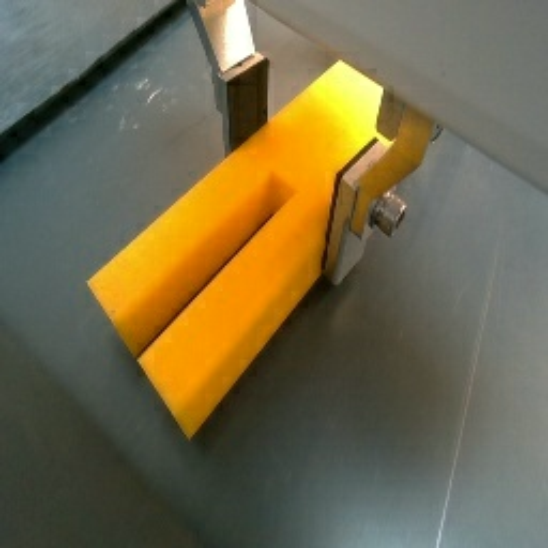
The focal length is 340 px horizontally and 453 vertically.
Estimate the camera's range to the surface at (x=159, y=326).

12.0 centimeters.

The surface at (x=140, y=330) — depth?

11.4 centimeters.

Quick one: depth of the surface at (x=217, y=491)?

10.9 centimeters.

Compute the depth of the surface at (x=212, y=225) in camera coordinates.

12.3 centimeters.

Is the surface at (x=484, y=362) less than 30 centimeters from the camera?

Yep.

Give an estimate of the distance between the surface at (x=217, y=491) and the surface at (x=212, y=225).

6.8 centimeters.

